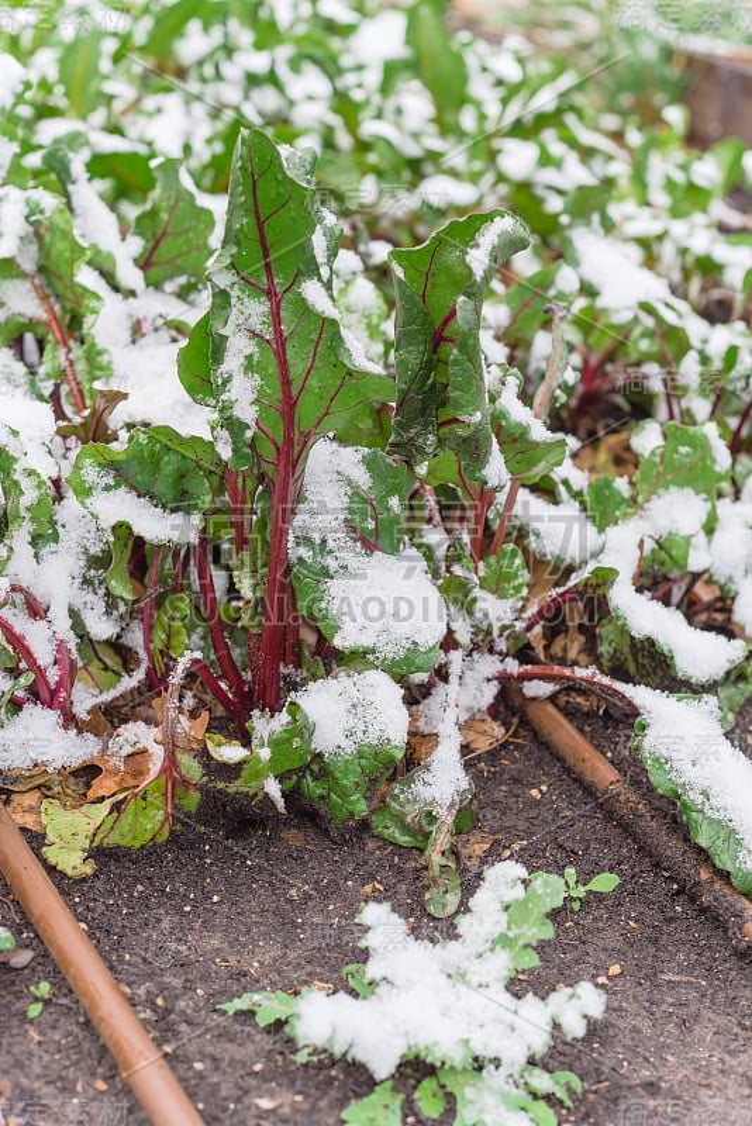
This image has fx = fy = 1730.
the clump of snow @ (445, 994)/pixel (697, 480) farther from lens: Pixel (697, 480).
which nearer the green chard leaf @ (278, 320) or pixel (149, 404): The green chard leaf @ (278, 320).
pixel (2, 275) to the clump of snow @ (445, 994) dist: 412 mm.
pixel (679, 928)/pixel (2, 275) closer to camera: Pixel (679, 928).
